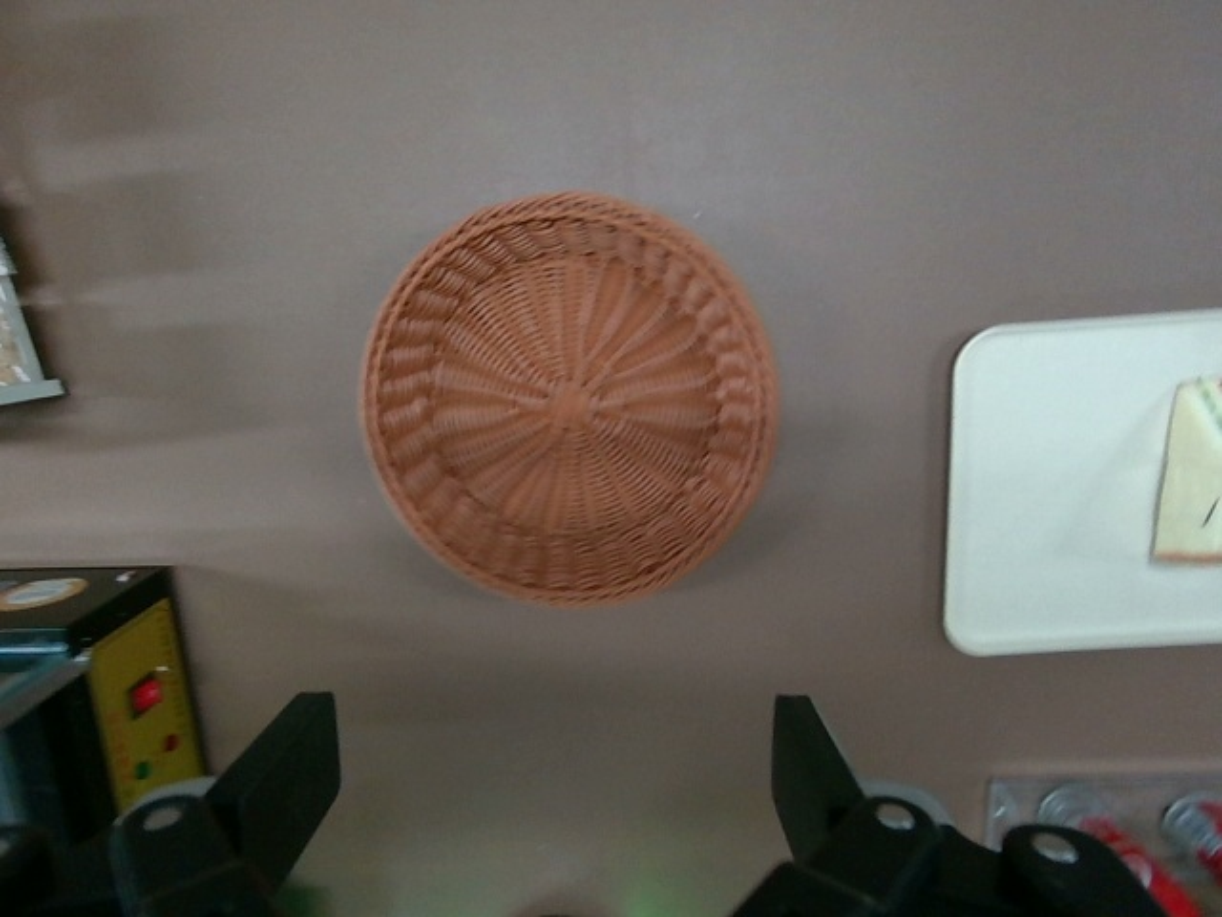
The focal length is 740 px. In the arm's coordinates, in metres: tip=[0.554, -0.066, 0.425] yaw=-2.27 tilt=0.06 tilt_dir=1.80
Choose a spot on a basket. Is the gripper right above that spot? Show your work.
Basket: pixel (569, 400)
Spot straight below the gripper: (617, 421)
Gap right in the image ~ -0.035 m
Gap up in the image ~ 0.017 m
Image right, in the arm's axes = (cos(yaw), sin(yaw)) = (cos(-2.27), sin(-2.27)) = (-0.644, -0.765)
Image up, in the arm's axes = (-sin(yaw), cos(yaw)) = (0.765, -0.644)
Move = gap right * image right + gap up * image up = -0.035 * (-0.644, -0.765) + 0.017 * (0.765, -0.644) = (0.036, 0.016) m
Goal = tip + move = (0.554, -0.066) + (0.036, 0.016) = (0.590, -0.050) m
Distance to move = sqrt(0.036**2 + 0.016**2) = 0.039 m
Lined up (within 0.02 m)? 0.039 >= 0.02, so no
